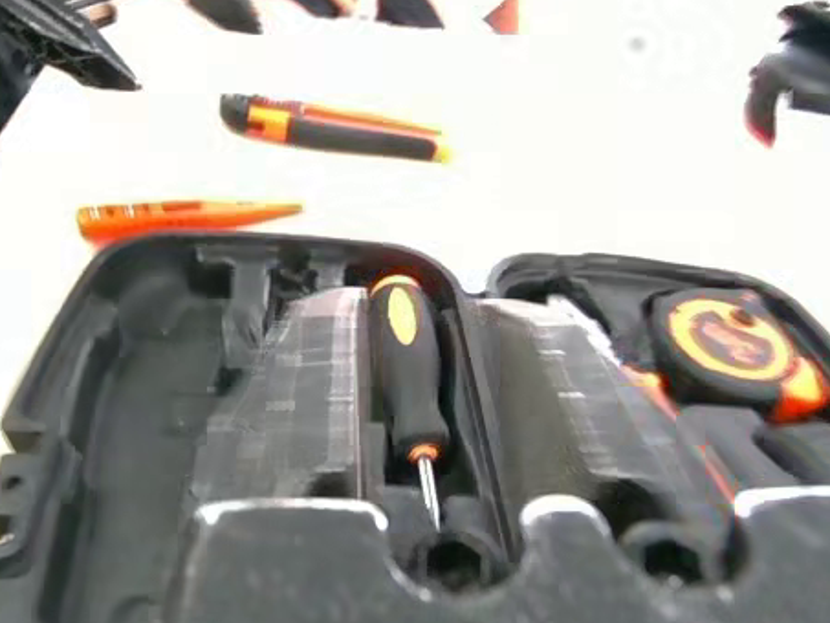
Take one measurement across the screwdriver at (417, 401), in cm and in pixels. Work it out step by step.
Actual size ≈ 1.8 cm
Edge pixels: (383, 406), (437, 399)
Size in pixels = sqrt((437 - 383)^2 + (406 - 399)^2) = 54 px
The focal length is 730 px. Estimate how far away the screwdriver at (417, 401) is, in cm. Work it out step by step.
Distance = focal length * actual size / size in pixels = 730 * 1.8 / 54 = 24.3 cm
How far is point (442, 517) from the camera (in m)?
0.205
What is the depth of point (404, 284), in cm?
27.7
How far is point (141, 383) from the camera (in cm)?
24.2
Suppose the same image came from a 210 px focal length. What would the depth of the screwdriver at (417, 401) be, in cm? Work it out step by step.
Distance = focal length * actual size / size in pixels = 210 * 1.8 / 54 = 7.0 cm
